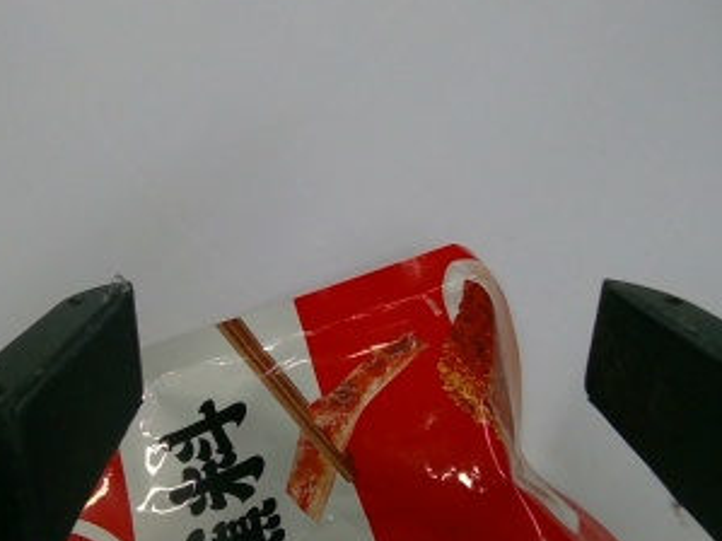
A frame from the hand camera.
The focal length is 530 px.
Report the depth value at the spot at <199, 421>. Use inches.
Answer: roughly 5.4 inches
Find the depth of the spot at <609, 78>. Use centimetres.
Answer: roughly 22.0 centimetres
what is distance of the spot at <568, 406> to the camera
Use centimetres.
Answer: roughly 15.5 centimetres
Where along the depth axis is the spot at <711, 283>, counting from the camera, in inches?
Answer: roughly 6.9 inches
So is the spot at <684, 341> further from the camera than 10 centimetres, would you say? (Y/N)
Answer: N
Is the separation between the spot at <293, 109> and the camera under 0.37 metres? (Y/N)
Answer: Y
